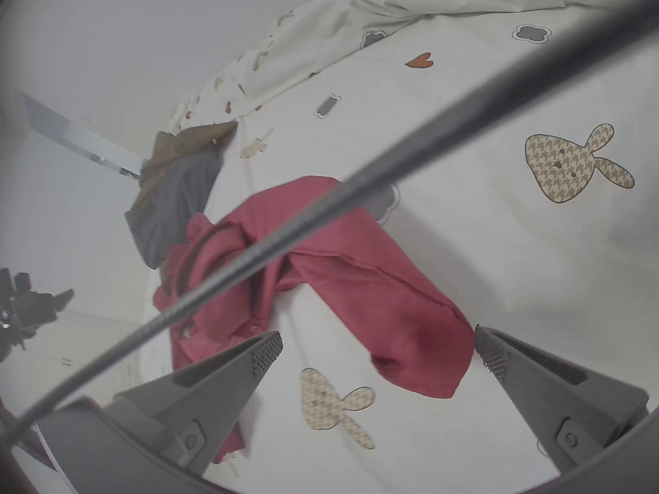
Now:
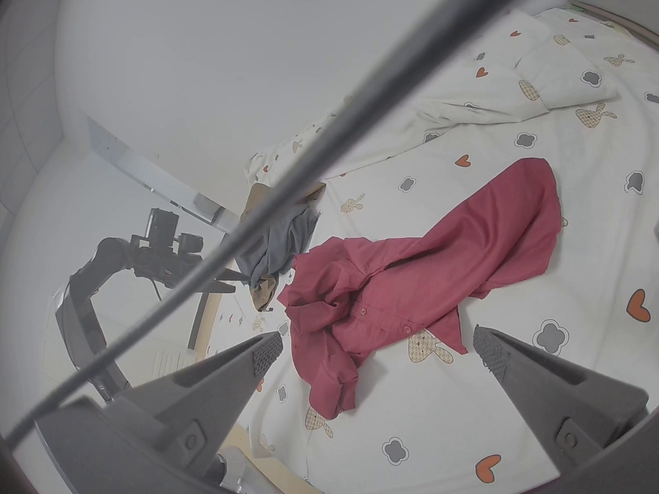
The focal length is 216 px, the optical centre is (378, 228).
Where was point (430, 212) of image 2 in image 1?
[355, 145]
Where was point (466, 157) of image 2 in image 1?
[426, 56]
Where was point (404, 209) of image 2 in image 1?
[315, 145]
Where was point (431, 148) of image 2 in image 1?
[372, 53]
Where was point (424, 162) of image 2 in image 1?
[358, 71]
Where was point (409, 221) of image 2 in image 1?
[318, 164]
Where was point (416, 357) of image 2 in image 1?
[318, 421]
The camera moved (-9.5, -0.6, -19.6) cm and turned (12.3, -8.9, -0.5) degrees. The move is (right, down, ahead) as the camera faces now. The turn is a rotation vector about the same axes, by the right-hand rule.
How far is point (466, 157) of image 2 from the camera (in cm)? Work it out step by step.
In image 1: (426, 56)
Lens distortion: too large to triangulate
Depth ≈ 44.4 cm
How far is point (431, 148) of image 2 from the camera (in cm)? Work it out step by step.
In image 1: (372, 53)
Lens distortion: too large to triangulate
Depth ≈ 53.1 cm
